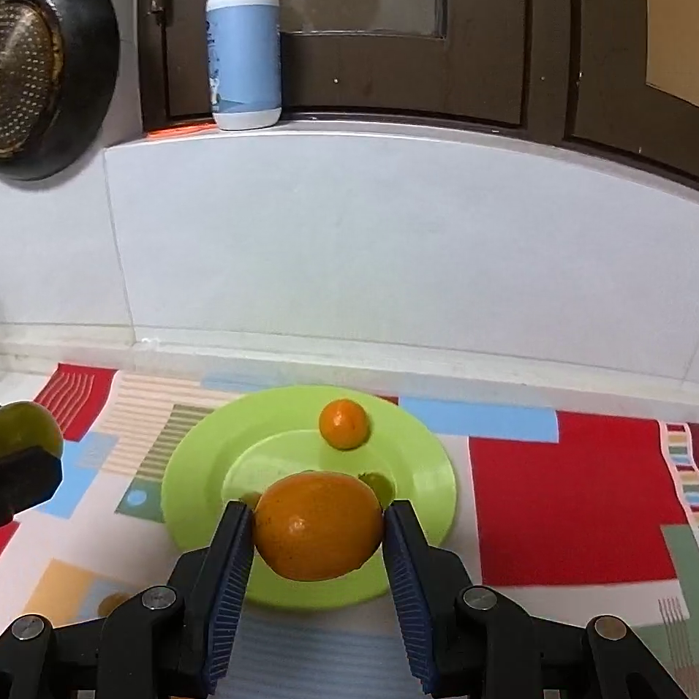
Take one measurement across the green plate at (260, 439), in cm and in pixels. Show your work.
Physical size ≈ 22.0 cm
Edges: (166, 470), (449, 463)
Size in the image = √((449 − 166)² + (470 − 463)²) = 283 px
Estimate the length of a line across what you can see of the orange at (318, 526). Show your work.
Physical size ≈ 3.0 cm
Edges: (318, 471), (318, 580)
Size in the image = 580 − 471 = 109 px
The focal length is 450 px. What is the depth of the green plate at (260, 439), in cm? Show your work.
Depth = focal length × physical size ÷ size in the image = 450 × 22.0 ÷ 283 = 35.0 cm
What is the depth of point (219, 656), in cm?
7.1
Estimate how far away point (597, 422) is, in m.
0.380
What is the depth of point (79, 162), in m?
0.334
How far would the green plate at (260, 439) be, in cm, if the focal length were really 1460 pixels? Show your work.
Depth = focal length × physical size ÷ size in the image = 1460 × 22.0 ÷ 283 = 113.5 cm
